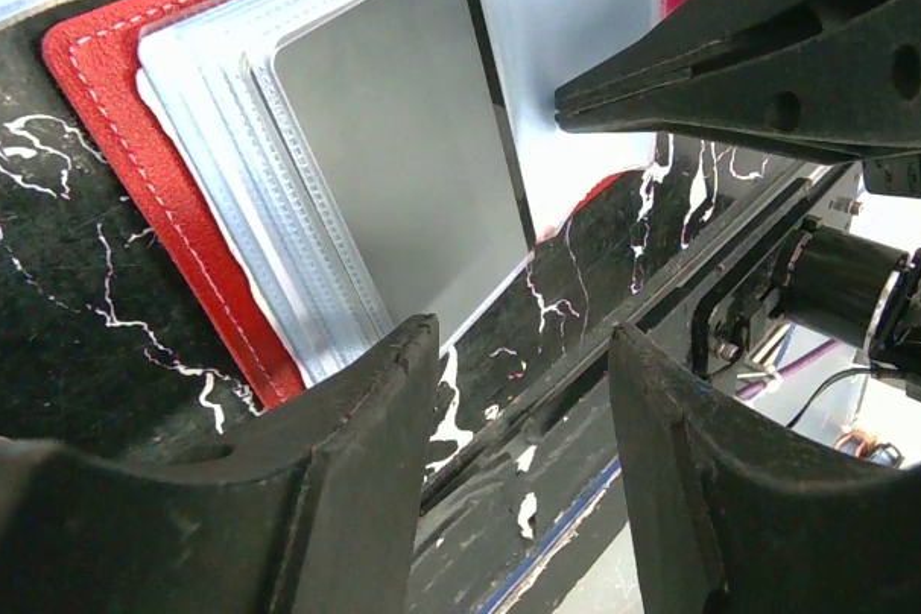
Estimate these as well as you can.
The gap from the gripper tips to the red card holder seen at column 88, row 47 is around 9.6cm.
